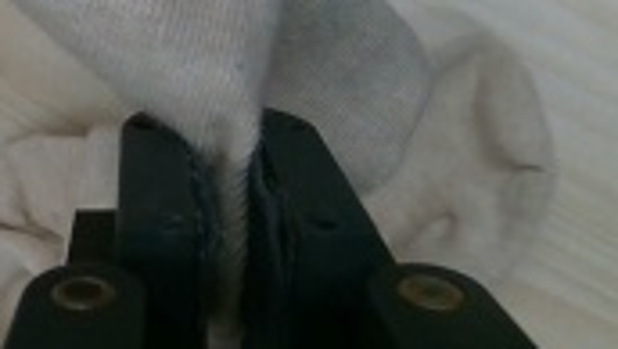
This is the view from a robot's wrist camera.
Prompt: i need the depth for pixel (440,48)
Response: The distance between the lens and pixel (440,48) is 21.7 centimeters.

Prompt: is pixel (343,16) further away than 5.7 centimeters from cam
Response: Yes

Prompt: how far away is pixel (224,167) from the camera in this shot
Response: The photo places pixel (224,167) at a depth of 10.0 centimeters.

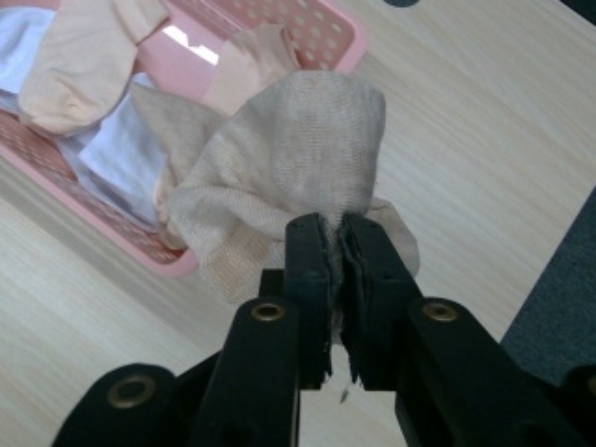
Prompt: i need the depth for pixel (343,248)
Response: The distance between the lens and pixel (343,248) is 10.1 centimeters.

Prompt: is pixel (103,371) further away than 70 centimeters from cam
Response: No

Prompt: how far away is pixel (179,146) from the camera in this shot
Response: The photo places pixel (179,146) at a depth of 27.5 centimeters.

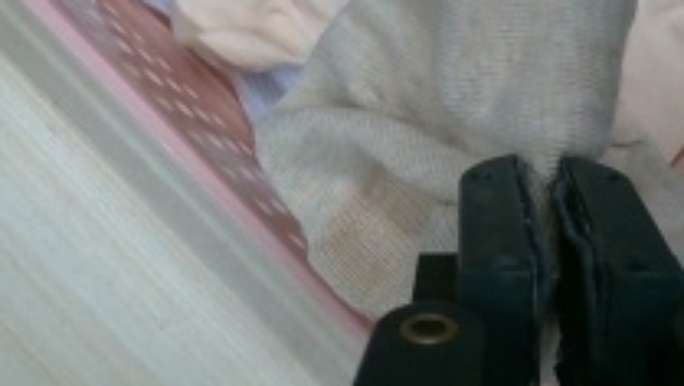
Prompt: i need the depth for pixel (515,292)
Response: The distance between the lens and pixel (515,292) is 7.7 centimeters.

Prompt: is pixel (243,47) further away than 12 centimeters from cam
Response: Yes

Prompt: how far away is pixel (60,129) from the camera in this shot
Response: The photo places pixel (60,129) at a depth of 31.2 centimeters.

